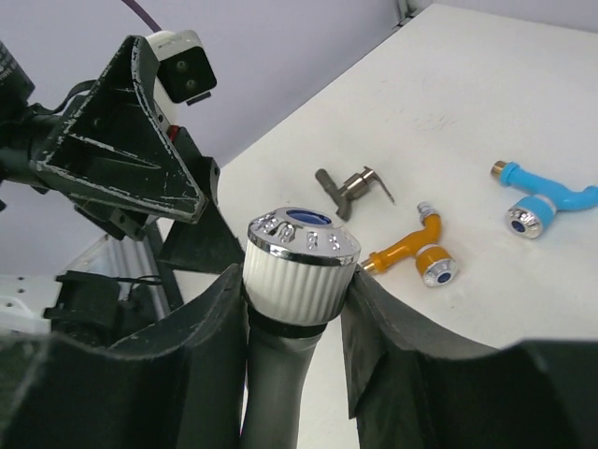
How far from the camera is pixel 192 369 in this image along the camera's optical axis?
2.42 inches

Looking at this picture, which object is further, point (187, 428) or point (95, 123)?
point (95, 123)

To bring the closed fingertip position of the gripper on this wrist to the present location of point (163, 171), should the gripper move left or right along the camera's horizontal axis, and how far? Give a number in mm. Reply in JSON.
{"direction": "left", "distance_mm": 69}

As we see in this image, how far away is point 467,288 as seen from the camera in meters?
0.384

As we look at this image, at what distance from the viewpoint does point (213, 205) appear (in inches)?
11.38

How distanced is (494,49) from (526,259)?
0.377 m

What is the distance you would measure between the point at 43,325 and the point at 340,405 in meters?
0.342

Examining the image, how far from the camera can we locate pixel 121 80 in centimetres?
20.6

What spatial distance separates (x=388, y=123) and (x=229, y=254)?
1.345 ft

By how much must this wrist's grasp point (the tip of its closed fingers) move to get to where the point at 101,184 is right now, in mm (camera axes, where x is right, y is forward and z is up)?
(-97, 30, 40)

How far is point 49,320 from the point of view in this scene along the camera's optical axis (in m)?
0.409

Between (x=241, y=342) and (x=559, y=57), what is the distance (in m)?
0.611

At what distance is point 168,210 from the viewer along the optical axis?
0.584 ft

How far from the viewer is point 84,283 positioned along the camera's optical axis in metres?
0.448

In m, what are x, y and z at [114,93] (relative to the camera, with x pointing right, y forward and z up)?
(-0.105, 0.204, 0.077)

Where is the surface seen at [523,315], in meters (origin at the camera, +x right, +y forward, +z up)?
(0.215, 0.348, -0.083)

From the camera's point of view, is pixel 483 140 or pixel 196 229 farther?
pixel 483 140

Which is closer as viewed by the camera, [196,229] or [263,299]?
[263,299]

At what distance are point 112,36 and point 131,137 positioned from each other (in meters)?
0.496

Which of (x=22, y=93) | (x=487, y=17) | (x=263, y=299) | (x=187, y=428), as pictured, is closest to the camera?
(x=187, y=428)

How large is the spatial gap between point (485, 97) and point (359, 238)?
279 millimetres

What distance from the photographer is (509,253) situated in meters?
0.384

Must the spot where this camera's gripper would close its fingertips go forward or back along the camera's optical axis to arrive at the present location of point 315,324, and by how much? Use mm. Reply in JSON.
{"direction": "back", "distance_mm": 36}

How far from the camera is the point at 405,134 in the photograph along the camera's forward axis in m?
0.546

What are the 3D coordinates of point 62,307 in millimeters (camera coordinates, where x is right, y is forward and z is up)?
(-278, 422, -91)

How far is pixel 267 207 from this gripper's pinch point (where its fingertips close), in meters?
0.446

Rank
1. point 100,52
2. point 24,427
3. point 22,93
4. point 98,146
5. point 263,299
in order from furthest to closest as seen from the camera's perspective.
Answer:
point 100,52
point 22,93
point 98,146
point 263,299
point 24,427
